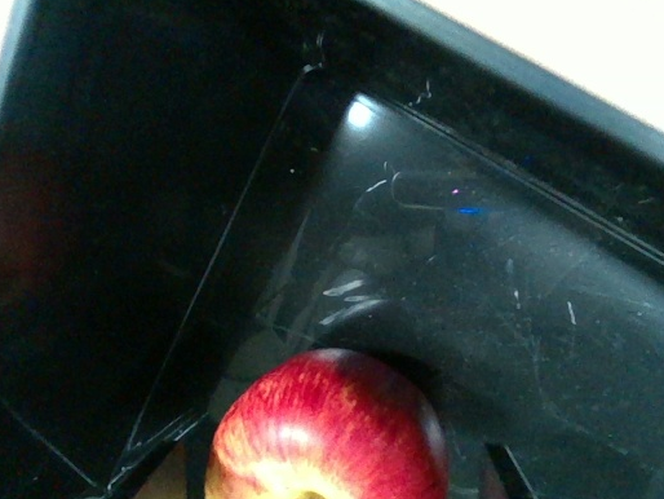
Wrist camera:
> The box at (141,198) vs. the apple — which is nearer the gripper?
The apple.
